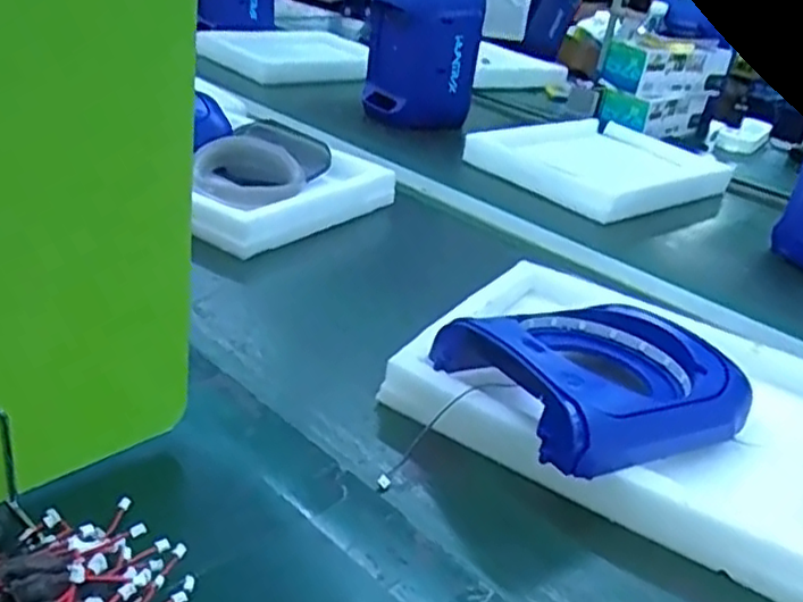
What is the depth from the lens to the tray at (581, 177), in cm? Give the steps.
Edges: (464, 148), (732, 176)
Physical span across the line of sight ≈ 42.8 cm
Span in the image = √((732 - 464)² + (176 - 148)²) = 269 px
Focal length ≈ 760 px
Distance from the camera = focal length × physical span / span in the image = 760 × 42.8 / 269 = 120.9 cm
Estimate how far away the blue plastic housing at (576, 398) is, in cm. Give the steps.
Edges: (436, 370), (710, 344)
Physical span across the line of sight ≈ 22.1 cm
Span in the image = √((710 - 436)² + (370 - 344)²) = 275 px
Distance from the camera = focal length × physical span / span in the image = 760 × 22.1 / 275 = 61.1 cm
